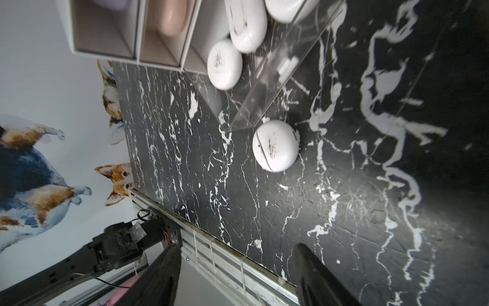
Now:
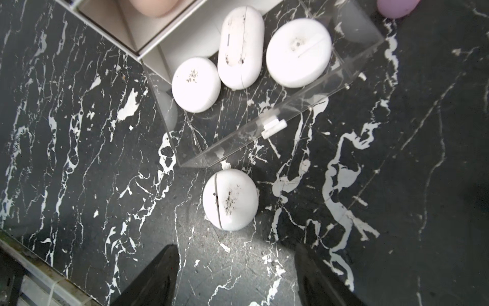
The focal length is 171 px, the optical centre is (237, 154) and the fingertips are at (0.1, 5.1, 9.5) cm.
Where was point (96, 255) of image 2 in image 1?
[207, 210]
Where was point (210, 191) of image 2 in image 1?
[256, 145]
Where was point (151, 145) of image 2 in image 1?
[213, 127]
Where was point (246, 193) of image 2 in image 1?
[282, 136]
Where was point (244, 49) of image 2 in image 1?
[244, 12]
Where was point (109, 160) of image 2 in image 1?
[195, 148]
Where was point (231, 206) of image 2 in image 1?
[273, 151]
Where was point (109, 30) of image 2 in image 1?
[160, 61]
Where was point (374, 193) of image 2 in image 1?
[430, 85]
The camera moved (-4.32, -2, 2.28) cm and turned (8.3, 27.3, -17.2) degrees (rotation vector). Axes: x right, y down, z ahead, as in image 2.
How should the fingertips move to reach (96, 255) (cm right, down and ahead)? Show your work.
In image 1: (207, 210)
Lens distortion: small
With the camera's turn undone = (207, 210) rotated by (-8.3, -27.3, 17.2) degrees = (74, 229)
Disparity in y = 229 - 255 = -26 px
Pixels from centre = 229 - 154 = 75 px
Depth = (focal length * move down - pixels from centre * move ahead) / disparity = (171 * (-2) - 75 * 2.28) / (-26) = (-342 - 171) / (-26) = -513 / (-26) = 19.7 cm
Right of the camera ~ -16.2 cm
Down from the camera ~ 10.8 cm
From the fingertips = (right, down, depth) - fingertips = (-16.2, 10.8, 19.7) - (0.1, 5.1, 9.5) = (-16.3, 5.7, 10.2) cm
Between the fingers? no
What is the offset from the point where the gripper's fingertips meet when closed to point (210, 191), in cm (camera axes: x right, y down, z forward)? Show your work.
In image 1: (256, 145)
Lens distortion: small
With the camera's turn undone = (256, 145) rotated by (-8.3, -27.3, 17.2) degrees = (171, 164)
Disparity in x = 171 - 210 = -39 px
Pixels from centre = 171 - 237 = -66 px
Depth = (focal length * move right - pixels from centre * move ahead) / disparity = (171 * (-4.32) - (-66) * 2.28) / (-39) = (-738.72 - (-150.48)) / (-39) = -588.24 / (-39) = 15.1 cm
Right of the camera ~ -2.3 cm
Down from the camera ~ 3.0 cm
From the fingertips = (right, down, depth) - fingertips = (-2.3, 3.0, 15.1) - (0.1, 5.1, 9.5) = (-2.4, -2.1, 5.6) cm
Between the fingers? no
